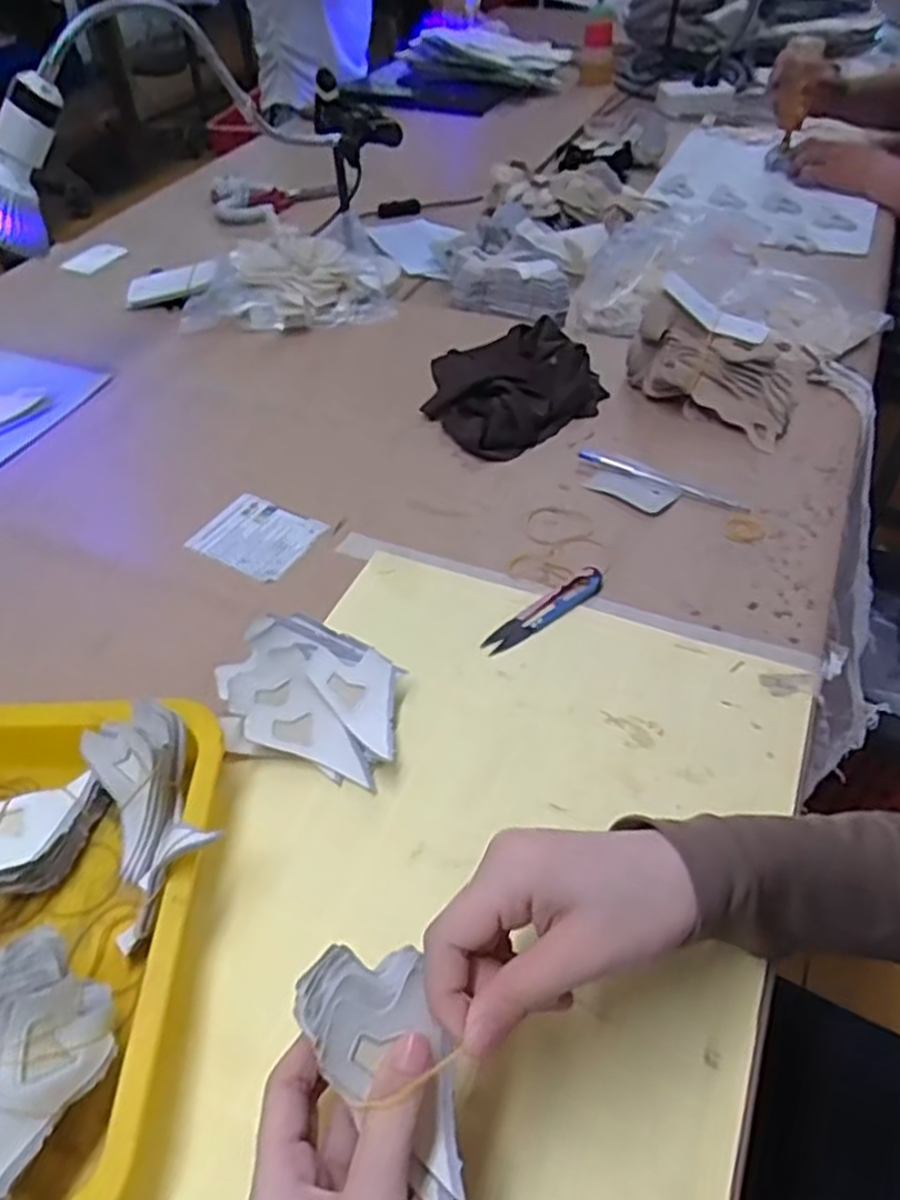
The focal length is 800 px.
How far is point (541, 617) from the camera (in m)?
0.547
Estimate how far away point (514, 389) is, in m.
0.732
